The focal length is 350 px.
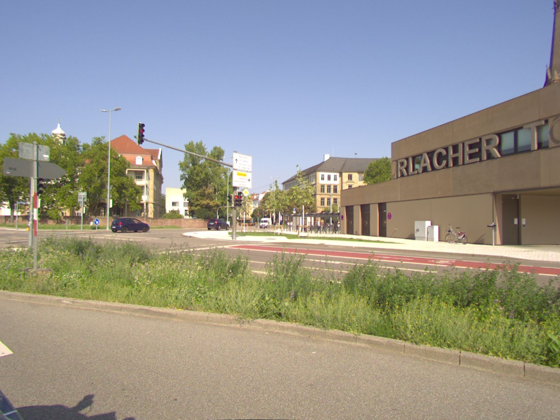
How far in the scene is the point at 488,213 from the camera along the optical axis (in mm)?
20152

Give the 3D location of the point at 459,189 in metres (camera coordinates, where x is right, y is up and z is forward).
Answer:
(10.93, 1.19, 22.04)

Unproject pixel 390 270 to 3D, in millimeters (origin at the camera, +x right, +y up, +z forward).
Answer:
(3176, -1699, 10344)

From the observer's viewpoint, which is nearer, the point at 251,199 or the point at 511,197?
the point at 511,197

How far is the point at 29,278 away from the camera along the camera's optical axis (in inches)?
264

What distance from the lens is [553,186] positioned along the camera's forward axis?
55.4ft

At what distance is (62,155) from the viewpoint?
226 feet

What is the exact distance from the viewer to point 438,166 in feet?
78.1

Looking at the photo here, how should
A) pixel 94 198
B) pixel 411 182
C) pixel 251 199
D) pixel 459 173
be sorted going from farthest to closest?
pixel 94 198 → pixel 251 199 → pixel 411 182 → pixel 459 173

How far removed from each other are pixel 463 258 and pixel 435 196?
10530mm

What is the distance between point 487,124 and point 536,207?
5340 mm

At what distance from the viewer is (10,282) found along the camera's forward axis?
21.5 ft

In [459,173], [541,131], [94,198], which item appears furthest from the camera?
[94,198]

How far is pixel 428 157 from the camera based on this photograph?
25.0 m

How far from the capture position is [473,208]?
21031 mm

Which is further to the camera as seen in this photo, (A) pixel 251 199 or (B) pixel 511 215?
(A) pixel 251 199

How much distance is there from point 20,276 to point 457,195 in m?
22.5

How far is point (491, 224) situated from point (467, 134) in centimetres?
540

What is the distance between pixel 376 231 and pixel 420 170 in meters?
7.18

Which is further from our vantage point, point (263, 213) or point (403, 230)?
point (263, 213)

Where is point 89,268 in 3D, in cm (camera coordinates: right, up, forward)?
(-461, -138, 819)

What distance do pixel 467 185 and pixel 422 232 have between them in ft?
14.1

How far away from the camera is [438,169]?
2409 cm
